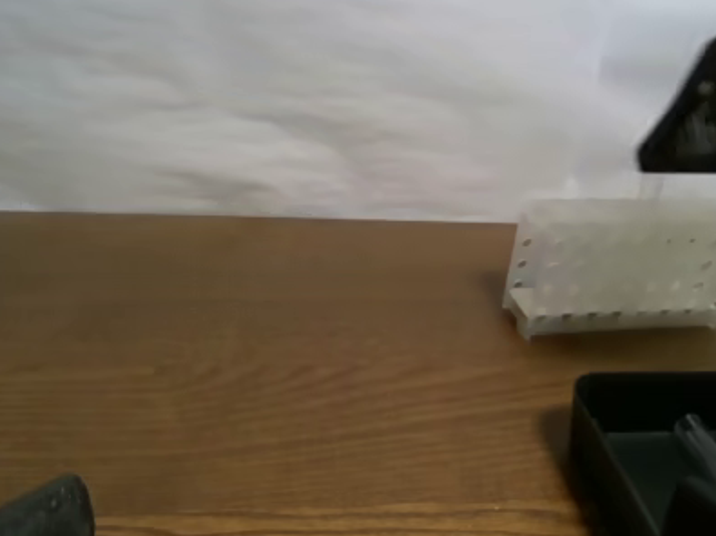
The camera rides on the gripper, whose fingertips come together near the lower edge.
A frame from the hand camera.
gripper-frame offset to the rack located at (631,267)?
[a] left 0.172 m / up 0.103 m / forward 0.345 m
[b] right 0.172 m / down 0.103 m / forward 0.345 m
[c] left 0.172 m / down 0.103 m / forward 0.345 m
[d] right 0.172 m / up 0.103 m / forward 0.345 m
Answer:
b
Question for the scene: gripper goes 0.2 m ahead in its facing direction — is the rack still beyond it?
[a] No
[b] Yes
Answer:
b
